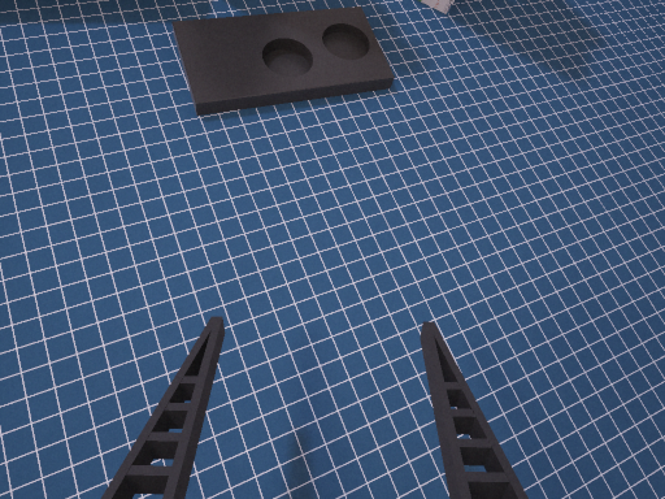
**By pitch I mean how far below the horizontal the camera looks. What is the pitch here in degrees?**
64

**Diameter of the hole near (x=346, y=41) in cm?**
2.9

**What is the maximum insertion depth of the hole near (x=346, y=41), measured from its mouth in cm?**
0.7

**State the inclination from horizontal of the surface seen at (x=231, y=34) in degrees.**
0

